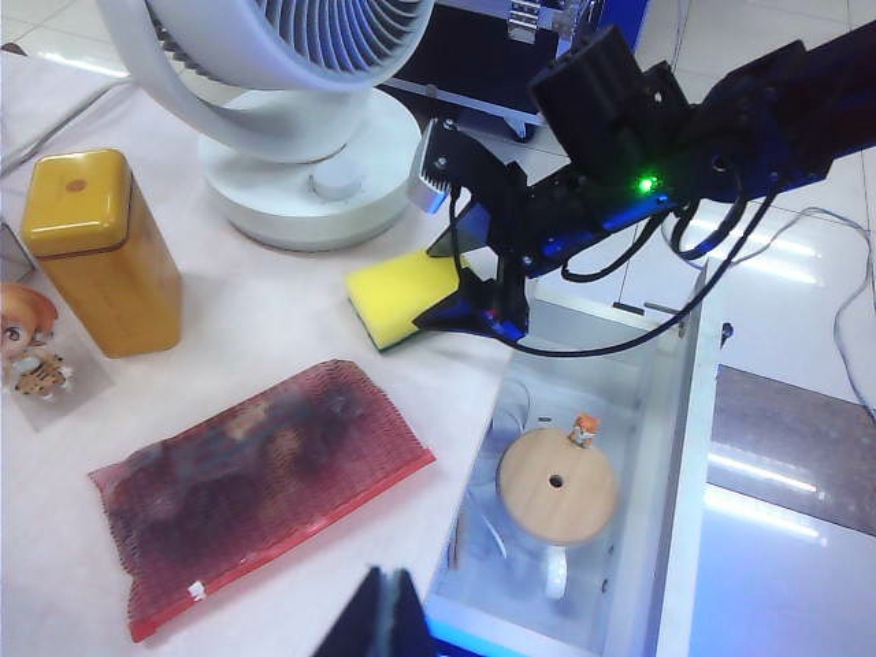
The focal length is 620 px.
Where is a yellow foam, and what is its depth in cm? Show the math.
Location: (393, 290)
Edges: (358, 315), (454, 268)
Apparent size = √((454 − 358)² + (315 − 268)²) = 107 px
True size ≈ 9.0 cm
Distance = focal length × true size ÷ apparent size = 620 × 9.0 ÷ 107 = 52.1 cm
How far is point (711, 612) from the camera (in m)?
1.109
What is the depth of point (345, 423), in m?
0.436
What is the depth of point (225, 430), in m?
0.417
